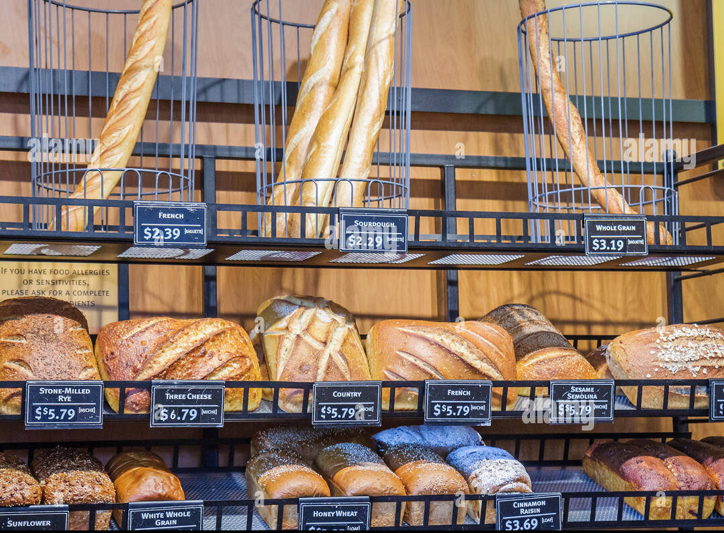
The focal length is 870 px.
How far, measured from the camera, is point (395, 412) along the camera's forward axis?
1818 millimetres

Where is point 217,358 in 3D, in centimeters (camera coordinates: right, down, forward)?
(-30, 19, 179)

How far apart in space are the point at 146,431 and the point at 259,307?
16.9 inches

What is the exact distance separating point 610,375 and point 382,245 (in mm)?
807

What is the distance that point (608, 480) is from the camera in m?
2.15

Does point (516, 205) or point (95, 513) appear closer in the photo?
point (95, 513)

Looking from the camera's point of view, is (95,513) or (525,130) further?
(525,130)

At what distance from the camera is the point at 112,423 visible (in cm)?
214

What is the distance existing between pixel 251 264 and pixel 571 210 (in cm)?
90

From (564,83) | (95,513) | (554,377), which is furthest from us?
(564,83)

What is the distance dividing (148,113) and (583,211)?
114 centimetres

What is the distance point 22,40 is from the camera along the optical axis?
219cm

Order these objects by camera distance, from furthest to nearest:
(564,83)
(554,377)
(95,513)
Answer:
1. (564,83)
2. (554,377)
3. (95,513)

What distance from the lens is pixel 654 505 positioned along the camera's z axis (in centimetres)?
197

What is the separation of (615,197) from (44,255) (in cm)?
135

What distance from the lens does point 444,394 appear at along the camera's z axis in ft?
5.91

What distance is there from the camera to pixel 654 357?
208 centimetres

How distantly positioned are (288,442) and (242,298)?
1.41ft

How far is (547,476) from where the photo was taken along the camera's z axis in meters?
2.26

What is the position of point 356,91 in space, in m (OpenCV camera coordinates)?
(-0.01, -0.39, 1.94)

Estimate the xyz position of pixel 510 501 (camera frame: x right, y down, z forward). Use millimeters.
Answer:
(311, 494, 1831)

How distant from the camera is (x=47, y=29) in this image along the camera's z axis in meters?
2.17
